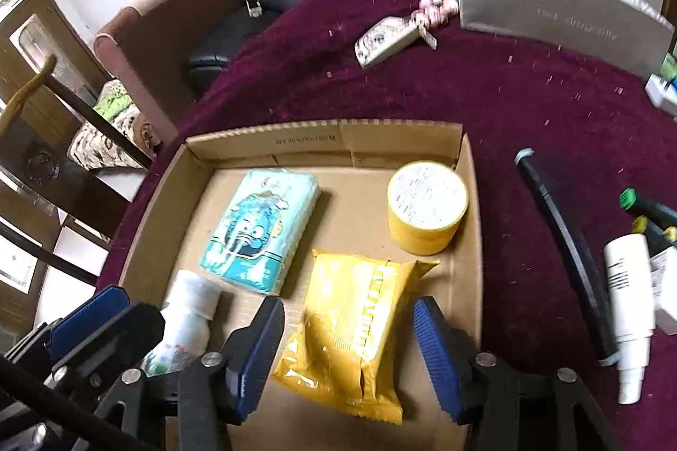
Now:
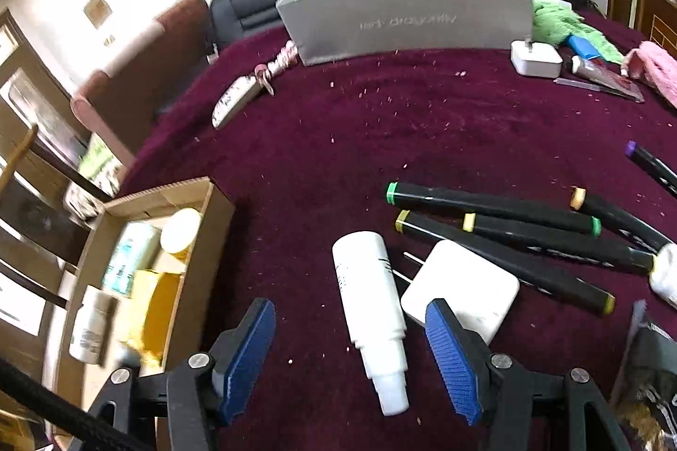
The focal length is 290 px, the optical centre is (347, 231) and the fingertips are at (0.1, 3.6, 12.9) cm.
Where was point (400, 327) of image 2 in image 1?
[652, 327]
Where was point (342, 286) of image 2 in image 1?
[624, 286]
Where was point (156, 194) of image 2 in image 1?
[325, 129]
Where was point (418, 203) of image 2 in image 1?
[650, 212]
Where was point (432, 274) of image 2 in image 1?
out of view
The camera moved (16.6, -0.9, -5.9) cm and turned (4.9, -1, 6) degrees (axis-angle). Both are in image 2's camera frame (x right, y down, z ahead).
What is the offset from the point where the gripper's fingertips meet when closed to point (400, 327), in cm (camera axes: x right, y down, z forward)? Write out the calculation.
Same point in image 1: (652, 327)
Lens distortion: too large to triangulate
Depth ≈ 13.6 cm
Right of the camera ≈ 2.6 cm
Down from the camera ≈ 4.8 cm
Offset = (right, down, depth) − fingertips = (2.6, 4.8, 13.6) − (0.1, 3.6, 12.9) = (2.5, 1.2, 0.7) cm
Is that point where the fingertips would close? maybe
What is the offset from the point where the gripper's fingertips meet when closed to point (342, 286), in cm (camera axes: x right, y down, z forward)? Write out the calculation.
Same point in image 1: (624, 286)
Lens distortion: too large to triangulate
Depth ≈ 15.0 cm
Right of the camera = (x − centre x) × depth ÷ focal length = (342 − 347) × 15.0 ÷ 290 = -0.3 cm
Down from the camera = (y − centre y) × depth ÷ focal length = (286 − 231) × 15.0 ÷ 290 = 2.8 cm
Offset = (right, down, depth) − fingertips = (-0.3, 2.8, 15.0) − (0.1, 3.6, 12.9) = (-0.4, -0.8, 2.1) cm
Is that point where the fingertips would close? no
